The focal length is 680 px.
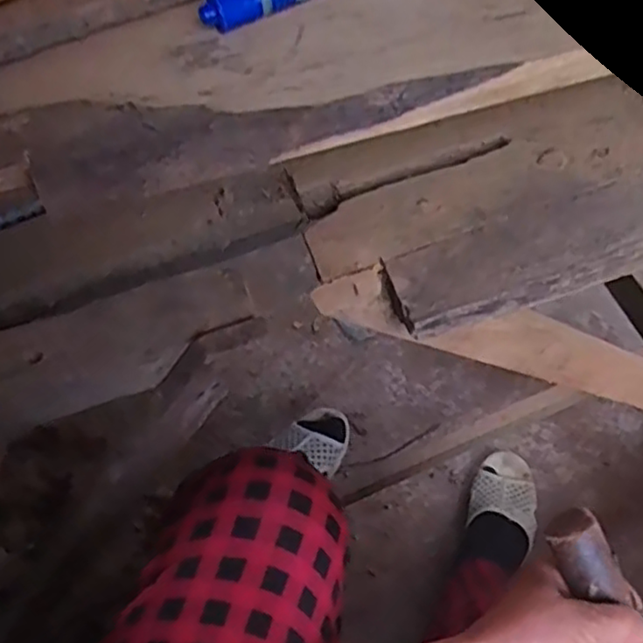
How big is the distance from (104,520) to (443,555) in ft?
1.882

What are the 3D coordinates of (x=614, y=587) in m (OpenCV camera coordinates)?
(0.167, 0.151, 0.361)

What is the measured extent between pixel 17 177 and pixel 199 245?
12.6 centimetres

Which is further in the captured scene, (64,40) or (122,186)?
(64,40)

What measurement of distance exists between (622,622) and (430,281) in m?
0.217

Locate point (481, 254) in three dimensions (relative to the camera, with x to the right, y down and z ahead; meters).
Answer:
(0.095, -0.040, 0.401)

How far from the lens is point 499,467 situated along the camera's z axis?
0.939 metres

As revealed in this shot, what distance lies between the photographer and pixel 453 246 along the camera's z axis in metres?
0.410

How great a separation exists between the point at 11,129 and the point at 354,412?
777 millimetres

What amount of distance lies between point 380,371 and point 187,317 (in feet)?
2.400

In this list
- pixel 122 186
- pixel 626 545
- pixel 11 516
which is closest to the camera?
pixel 122 186

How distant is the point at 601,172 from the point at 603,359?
0.666 ft

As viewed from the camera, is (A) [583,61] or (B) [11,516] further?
(B) [11,516]

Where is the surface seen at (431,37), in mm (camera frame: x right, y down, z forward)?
(60, -151, 374)

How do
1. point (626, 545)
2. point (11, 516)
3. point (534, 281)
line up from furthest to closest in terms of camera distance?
point (11, 516) → point (626, 545) → point (534, 281)

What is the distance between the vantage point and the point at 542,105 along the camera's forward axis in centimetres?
48.1

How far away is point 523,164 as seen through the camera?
1.460 ft

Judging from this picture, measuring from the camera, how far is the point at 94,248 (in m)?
0.440

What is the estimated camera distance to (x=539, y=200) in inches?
16.75

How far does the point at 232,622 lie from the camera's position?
0.318m

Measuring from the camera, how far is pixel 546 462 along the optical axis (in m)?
0.973

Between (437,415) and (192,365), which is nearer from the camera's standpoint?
(192,365)

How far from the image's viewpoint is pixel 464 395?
108.4 centimetres
